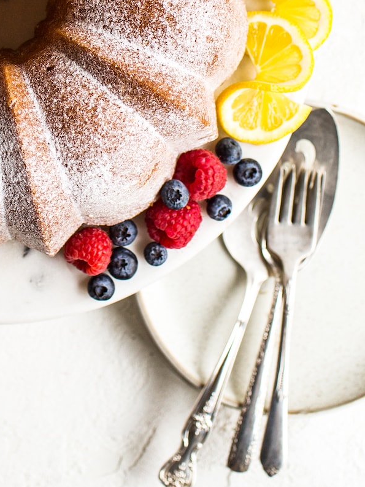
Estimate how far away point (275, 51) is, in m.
0.909
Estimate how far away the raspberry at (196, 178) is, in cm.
90.7
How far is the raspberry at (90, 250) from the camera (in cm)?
89.9
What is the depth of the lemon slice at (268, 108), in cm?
91.2
